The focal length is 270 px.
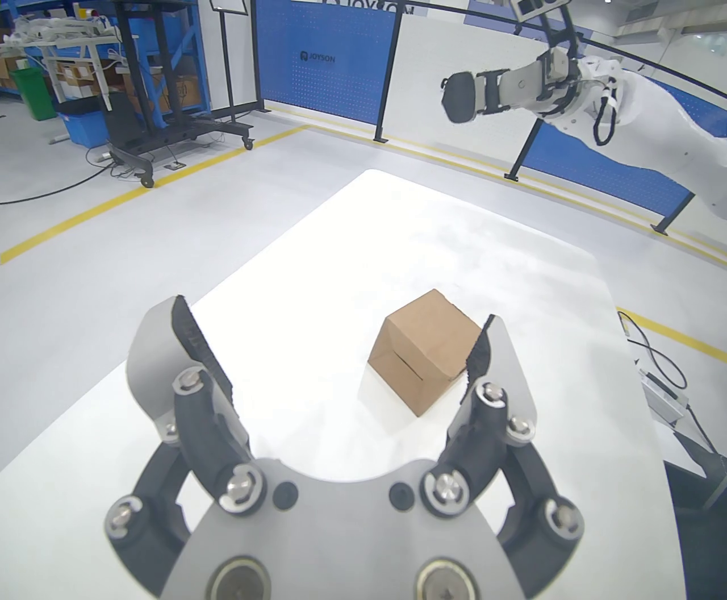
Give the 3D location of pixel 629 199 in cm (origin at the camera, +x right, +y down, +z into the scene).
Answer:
(264.2, -98.9, 234.8)

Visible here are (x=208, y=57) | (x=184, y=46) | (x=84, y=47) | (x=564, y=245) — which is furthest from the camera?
(x=208, y=57)

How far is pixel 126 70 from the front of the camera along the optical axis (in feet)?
6.241

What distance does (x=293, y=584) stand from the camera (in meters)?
0.044

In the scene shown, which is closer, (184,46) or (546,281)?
(546,281)

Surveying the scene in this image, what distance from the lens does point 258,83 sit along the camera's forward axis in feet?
10.139

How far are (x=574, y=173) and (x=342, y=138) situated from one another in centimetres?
230.7

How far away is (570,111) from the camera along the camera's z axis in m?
0.329

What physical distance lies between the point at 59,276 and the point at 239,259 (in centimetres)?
77.4

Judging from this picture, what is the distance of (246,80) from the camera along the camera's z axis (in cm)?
296.0

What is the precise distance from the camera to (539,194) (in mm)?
2542

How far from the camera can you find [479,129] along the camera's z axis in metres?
2.542

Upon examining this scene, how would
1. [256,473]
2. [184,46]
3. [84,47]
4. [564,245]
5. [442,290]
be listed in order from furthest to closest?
[184,46]
[84,47]
[564,245]
[442,290]
[256,473]

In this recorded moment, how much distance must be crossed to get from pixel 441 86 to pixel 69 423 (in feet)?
10.768

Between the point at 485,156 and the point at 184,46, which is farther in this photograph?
the point at 485,156

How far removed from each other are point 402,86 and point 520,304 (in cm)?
303.0

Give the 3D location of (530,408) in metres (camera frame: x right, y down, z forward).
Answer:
(0.057, 0.032, 0.082)

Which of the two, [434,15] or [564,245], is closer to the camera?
[564,245]

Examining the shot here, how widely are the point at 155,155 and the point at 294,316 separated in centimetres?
252.9

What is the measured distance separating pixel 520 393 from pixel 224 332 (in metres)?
0.300

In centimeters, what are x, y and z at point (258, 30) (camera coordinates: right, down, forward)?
(-94.8, -293.3, 270.9)

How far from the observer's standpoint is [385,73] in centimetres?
254.9

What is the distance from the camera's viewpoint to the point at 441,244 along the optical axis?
0.523 meters
